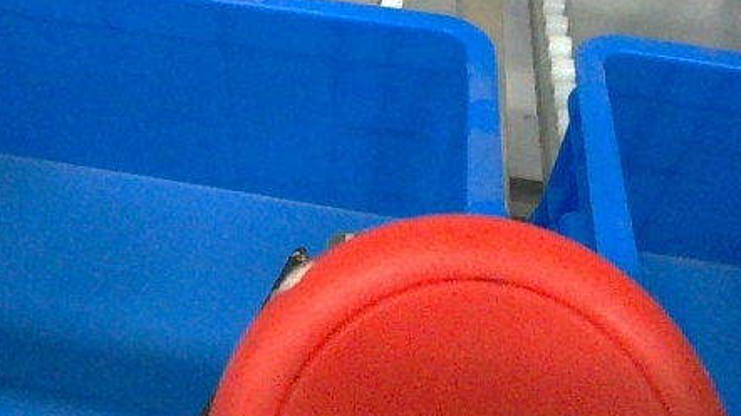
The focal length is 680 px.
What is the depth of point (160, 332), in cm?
39.3
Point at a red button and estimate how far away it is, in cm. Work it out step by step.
Position in the image: (473, 373)
Edge pixels: (230, 361), (699, 361)
Size in the image = 699 - 230 = 469 px
Actual size ≈ 5.0 cm
Distance = focal length × actual size / size in the image = 680 × 5.0 / 469 = 7.2 cm
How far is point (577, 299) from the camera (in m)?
0.072
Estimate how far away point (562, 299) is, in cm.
7.2
